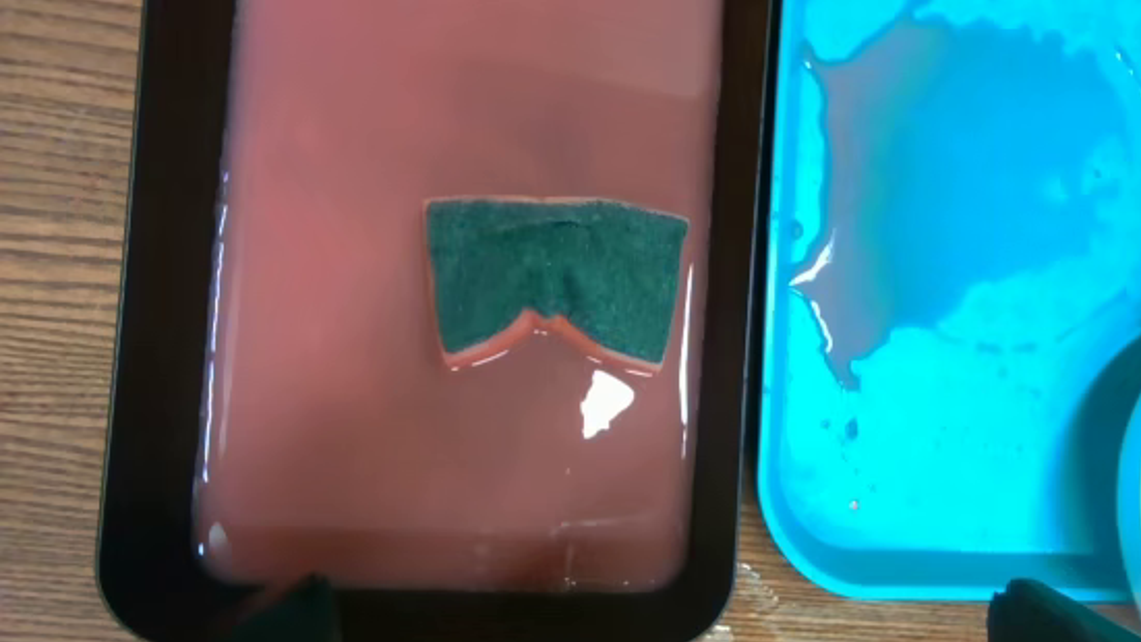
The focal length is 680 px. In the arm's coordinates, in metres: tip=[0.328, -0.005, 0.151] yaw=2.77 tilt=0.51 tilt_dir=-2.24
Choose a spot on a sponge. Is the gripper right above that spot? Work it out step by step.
Sponge: pixel (553, 276)
Going straight down, the gripper lands at: (592, 473)
Offset right in the picture ≈ -0.015 m
Offset up in the picture ≈ 0.068 m
Picture right, in the arm's axes = (cos(yaw), sin(yaw)) = (cos(2.77), sin(2.77)) = (-0.932, 0.363)
Picture up, in the arm's axes = (-sin(yaw), cos(yaw)) = (-0.363, -0.932)
Move = offset right × picture right + offset up × picture up = -0.015 × (-0.932, 0.363) + 0.068 × (-0.363, -0.932) = (-0.011, -0.069) m
Target = tip + move = (0.328, -0.005) + (-0.011, -0.069) = (0.317, -0.074) m
Length of the move = √((-0.011)² + (-0.069)²) = 0.070 m
Lined up (within 0.02 m)? 0.070 ≥ 0.02, so no
